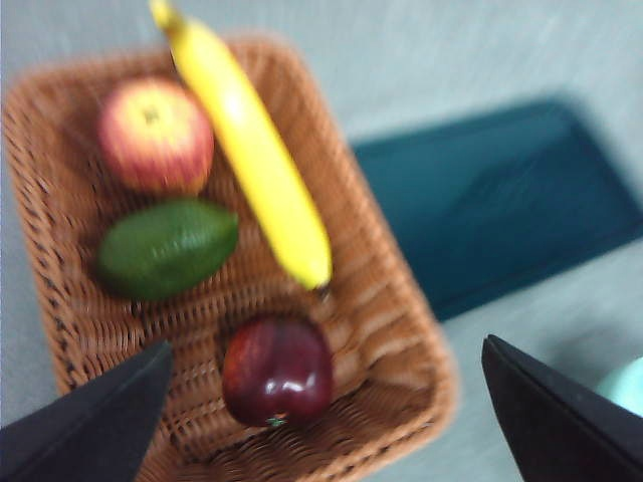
Along its own axes, the gripper should go toward the banana by 0.052 metres to the left and 0.020 metres up.
Measured against the claw, the brown wicker basket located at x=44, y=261 lies left.
The hand is nearer to either the red-yellow apple or the green fruit, and that one is the green fruit.
Depth aside, aligning with the plum needs a move of 0.028 metres to the left and 0.078 metres down.
